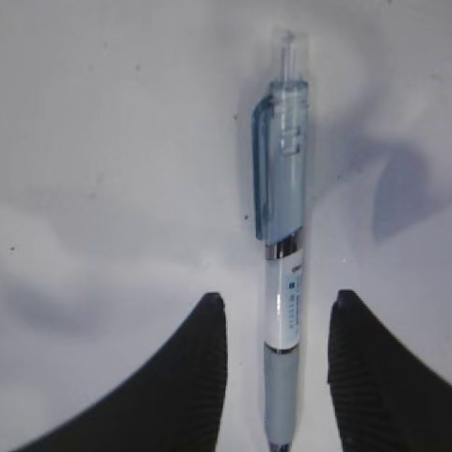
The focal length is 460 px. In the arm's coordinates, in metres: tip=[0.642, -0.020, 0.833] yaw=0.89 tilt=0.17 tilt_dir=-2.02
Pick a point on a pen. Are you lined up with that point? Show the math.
Pen: at (285, 245)
Spot straight below the gripper: (284, 259)
Error right in the picture ≈ 0.000 m
Error up in the picture ≈ 0.004 m
Picture right, in the arm's axes = (cos(yaw), sin(yaw)) = (cos(0.89), sin(0.89)) = (0.629, 0.777)
Picture up, in the arm's axes = (-sin(yaw), cos(yaw)) = (-0.777, 0.629)
Move = error right × picture right + error up × picture up = 0.000 × (0.629, 0.777) + 0.004 × (-0.777, 0.629) = (-0.003, 0.003) m
Target = tip + move = (0.642, -0.020) + (-0.003, 0.003) = (0.639, -0.017) m
Distance to move = √((-0.003)² + 0.003²) = 0.004 m
Lined up (within 0.02 m)? 0.004 < 0.02, so yes
